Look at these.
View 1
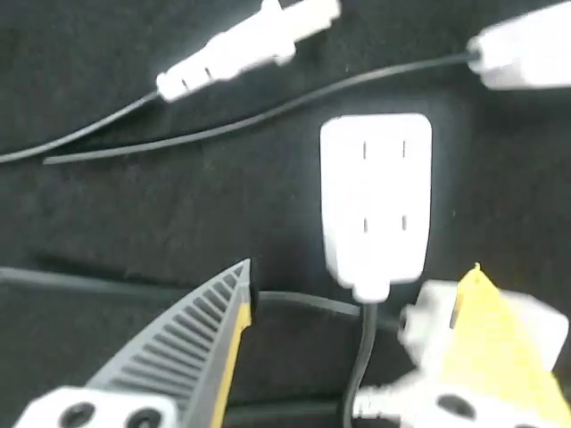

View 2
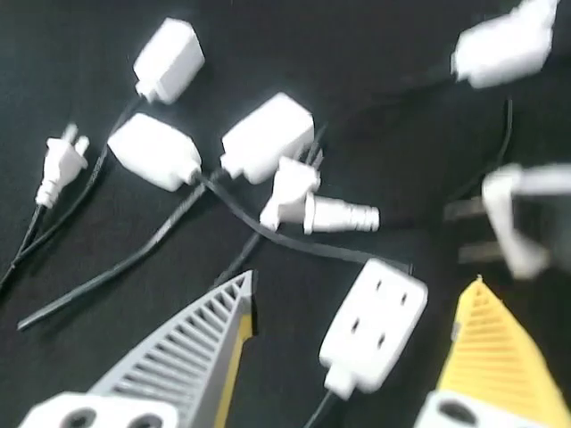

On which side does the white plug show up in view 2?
left
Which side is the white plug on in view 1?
right
